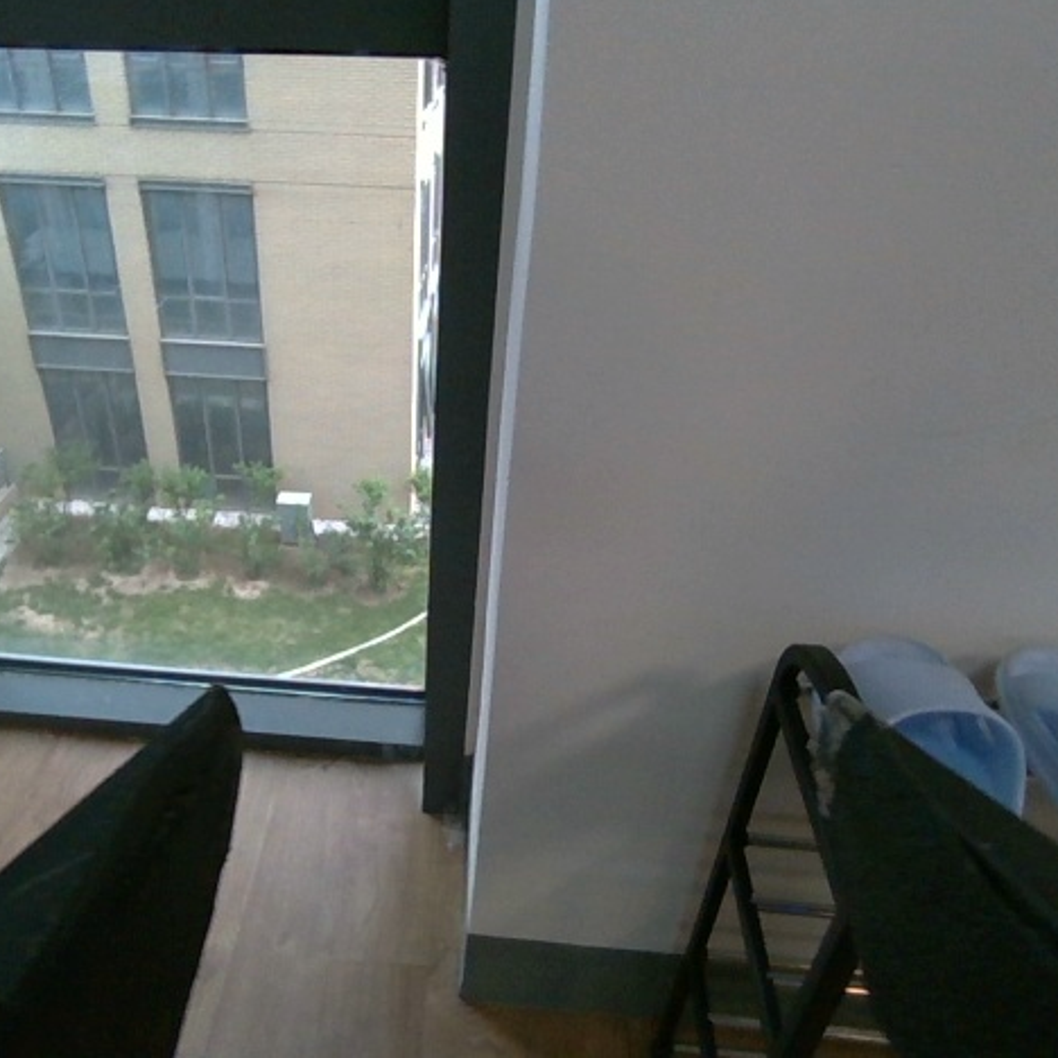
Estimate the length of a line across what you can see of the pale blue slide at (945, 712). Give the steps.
True size ≈ 12.4 cm
Edges: (855, 645), (1025, 773)
Size in pixels = √((1025 - 855)² + (773 - 645)²) = 213 px
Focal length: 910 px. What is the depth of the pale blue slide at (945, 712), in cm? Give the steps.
Depth = focal length × true size / size in pixels = 910 × 12.4 / 213 = 53.0 cm
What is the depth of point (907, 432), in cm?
55.1
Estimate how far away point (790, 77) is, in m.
0.446
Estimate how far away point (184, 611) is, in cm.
120.1
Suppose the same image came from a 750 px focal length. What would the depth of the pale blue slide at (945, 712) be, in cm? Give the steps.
Depth = focal length × true size / size in pixels = 750 × 12.4 / 213 = 43.7 cm
